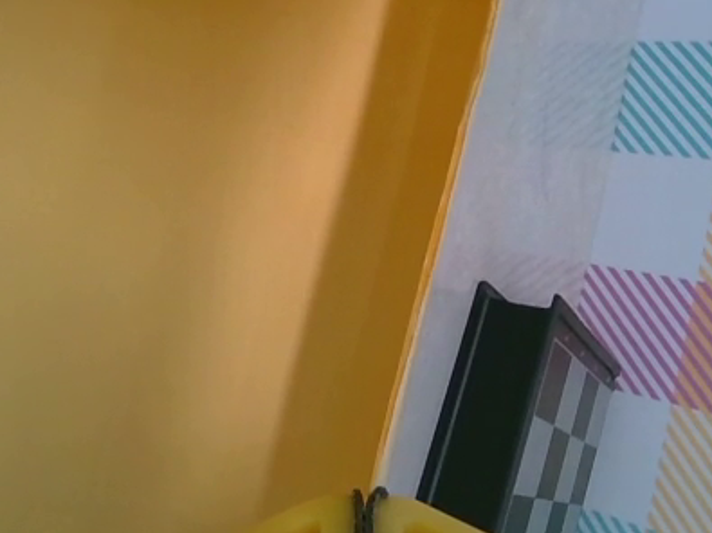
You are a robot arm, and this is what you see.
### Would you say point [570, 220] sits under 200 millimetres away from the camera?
Nope

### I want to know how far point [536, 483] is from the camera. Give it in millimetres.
Maybe 374 millimetres.

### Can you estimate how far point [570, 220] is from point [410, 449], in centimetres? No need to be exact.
About 22 centimetres apart.

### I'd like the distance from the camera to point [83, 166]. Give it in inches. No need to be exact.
Point [83, 166] sits about 5 inches away.

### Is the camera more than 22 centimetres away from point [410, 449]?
Yep

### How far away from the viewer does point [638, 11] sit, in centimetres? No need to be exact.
Point [638, 11] sits about 54 centimetres away.

